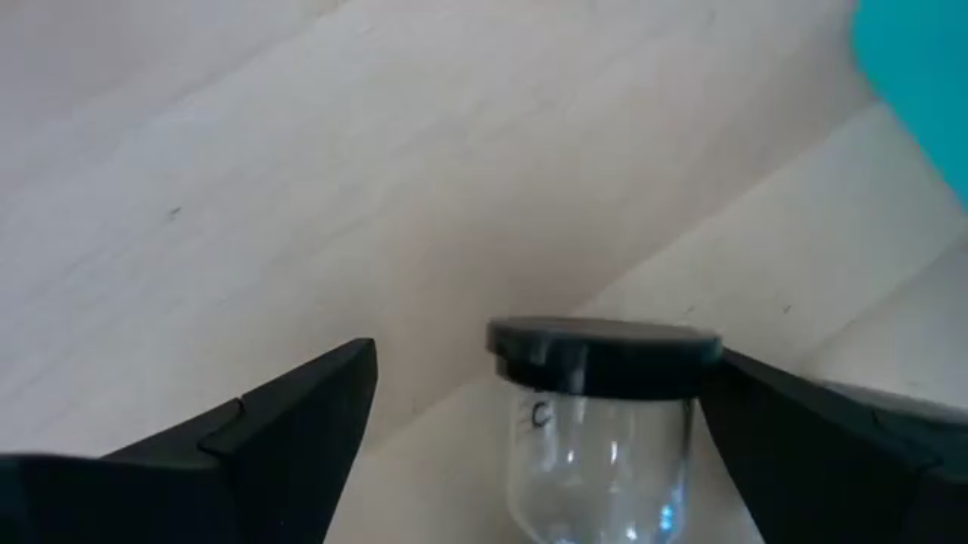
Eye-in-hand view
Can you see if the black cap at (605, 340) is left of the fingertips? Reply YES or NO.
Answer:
NO
